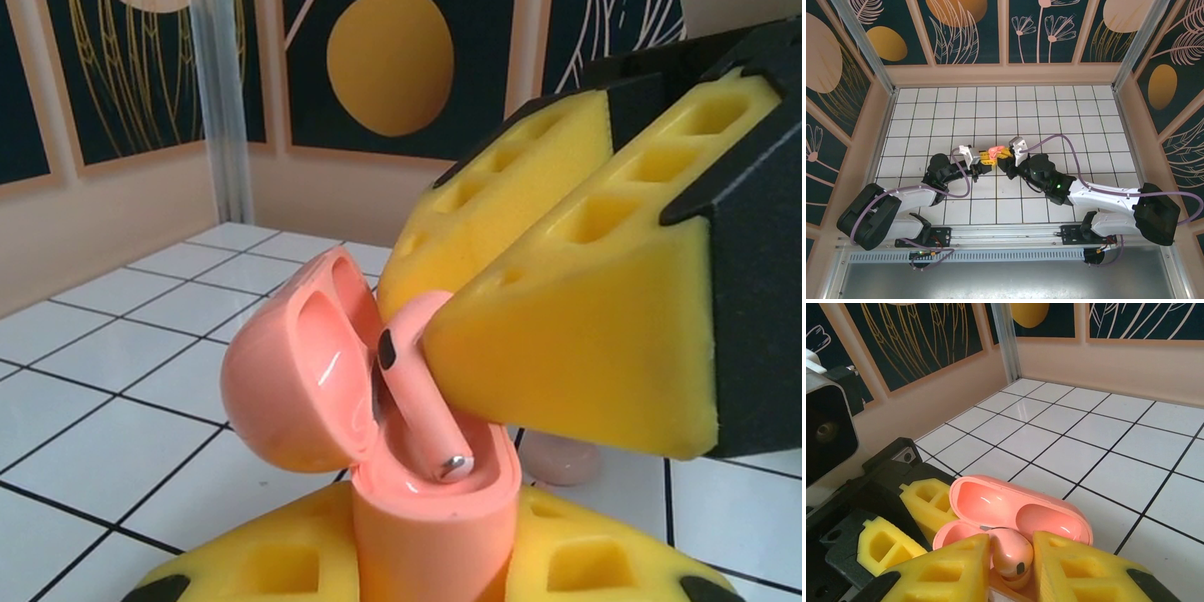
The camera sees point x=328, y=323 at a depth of 7.9 cm.
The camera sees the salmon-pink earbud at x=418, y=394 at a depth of 7.8 cm.
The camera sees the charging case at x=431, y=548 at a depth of 6.1 cm.
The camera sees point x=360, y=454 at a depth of 6.6 cm.
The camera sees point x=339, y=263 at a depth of 9.3 cm.
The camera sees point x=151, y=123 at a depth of 72.9 cm.
